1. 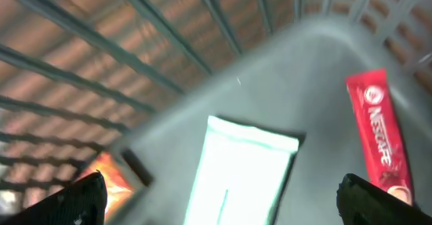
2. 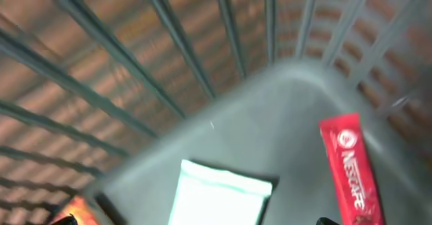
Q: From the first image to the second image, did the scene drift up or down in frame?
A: Down
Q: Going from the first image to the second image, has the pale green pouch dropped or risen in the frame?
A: Dropped
